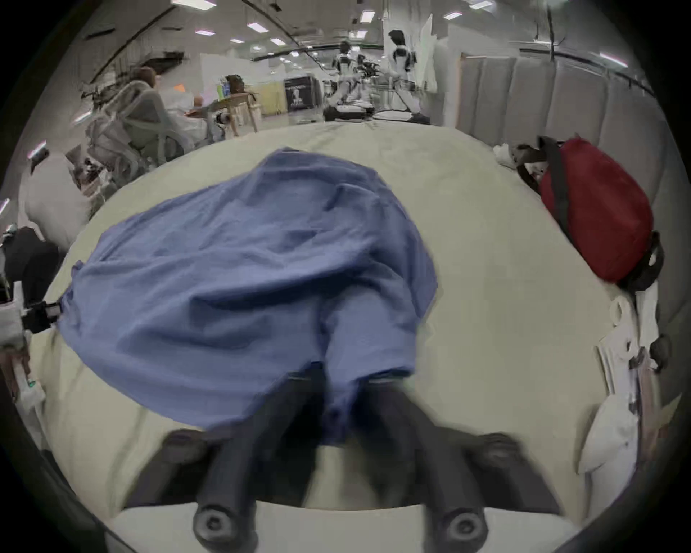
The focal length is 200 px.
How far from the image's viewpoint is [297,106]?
15.633 feet

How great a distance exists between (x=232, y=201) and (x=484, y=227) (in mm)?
300

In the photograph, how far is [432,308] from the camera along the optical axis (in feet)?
0.434

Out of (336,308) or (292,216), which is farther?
(292,216)

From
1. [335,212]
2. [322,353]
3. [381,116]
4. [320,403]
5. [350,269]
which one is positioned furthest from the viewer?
[381,116]

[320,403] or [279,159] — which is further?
[279,159]

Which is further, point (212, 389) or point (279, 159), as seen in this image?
point (279, 159)

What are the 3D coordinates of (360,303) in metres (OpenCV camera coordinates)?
(0.009, 0.016, 0.121)

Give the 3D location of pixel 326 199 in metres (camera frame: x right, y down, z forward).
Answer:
(-0.019, -0.080, 0.202)

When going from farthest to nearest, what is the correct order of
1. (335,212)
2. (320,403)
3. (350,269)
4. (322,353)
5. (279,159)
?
(279,159)
(335,212)
(350,269)
(322,353)
(320,403)

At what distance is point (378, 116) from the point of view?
209.2 centimetres

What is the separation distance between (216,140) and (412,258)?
1.623 meters

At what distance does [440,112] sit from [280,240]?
322.1cm

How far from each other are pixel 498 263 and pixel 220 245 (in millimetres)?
255

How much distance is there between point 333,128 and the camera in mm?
545

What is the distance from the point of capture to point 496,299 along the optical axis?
13.3 cm

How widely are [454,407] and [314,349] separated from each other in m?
0.088

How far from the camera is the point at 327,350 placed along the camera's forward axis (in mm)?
109

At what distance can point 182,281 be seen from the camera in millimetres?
135

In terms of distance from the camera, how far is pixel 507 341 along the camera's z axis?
0.110 m

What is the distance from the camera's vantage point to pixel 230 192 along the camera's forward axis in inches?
8.98

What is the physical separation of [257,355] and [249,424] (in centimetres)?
5.7

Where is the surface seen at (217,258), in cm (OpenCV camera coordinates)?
(-10.2, -1.5, 14.4)
